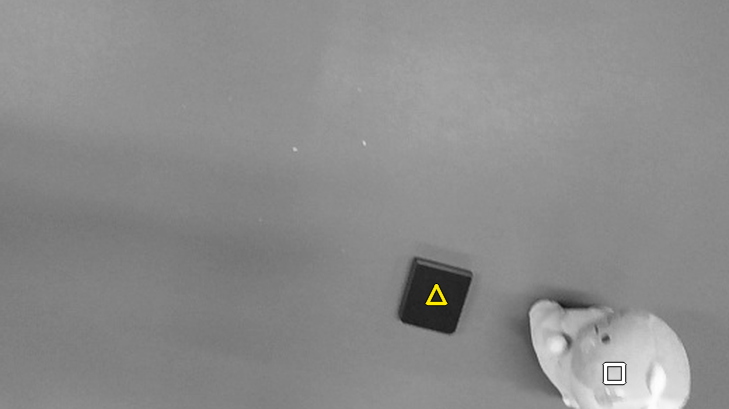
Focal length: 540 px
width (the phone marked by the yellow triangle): 7 cm
